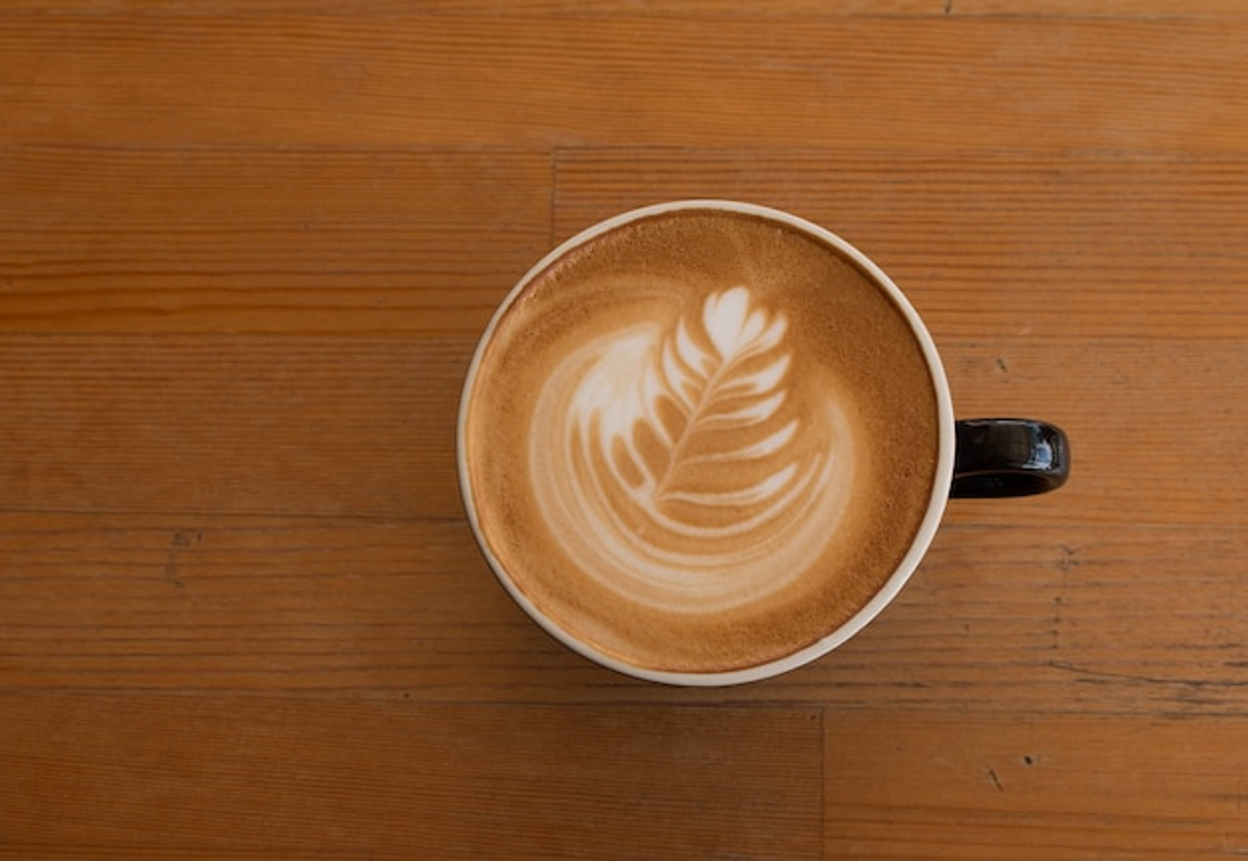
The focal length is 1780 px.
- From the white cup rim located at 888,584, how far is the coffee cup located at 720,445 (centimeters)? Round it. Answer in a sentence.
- The actual distance between the white cup rim located at 888,584 and the coffee cup located at 720,445 is close to 4 centimeters.
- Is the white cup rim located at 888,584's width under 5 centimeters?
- no
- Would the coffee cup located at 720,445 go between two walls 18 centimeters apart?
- yes
